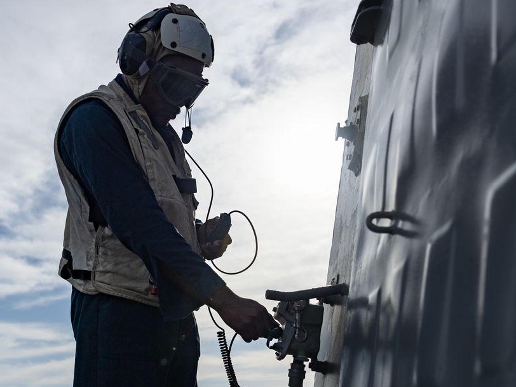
Find the distance between the coverall sleeve at column 134, row 208 and the sailor at column 141, row 375. Roughly is fine. Tell me briefly.
It's about 0.4 m.
How far is it from point column 504, row 360 over to the clear goggle lens at column 177, row 84? Roughly is fine. Tell me briefly.
Around 1.5 m, point to point.
In terms of distance to the camera, which is greater: the coverall sleeve at column 134, row 208 or point column 495, row 367? Tell me briefly.
My answer is the coverall sleeve at column 134, row 208.
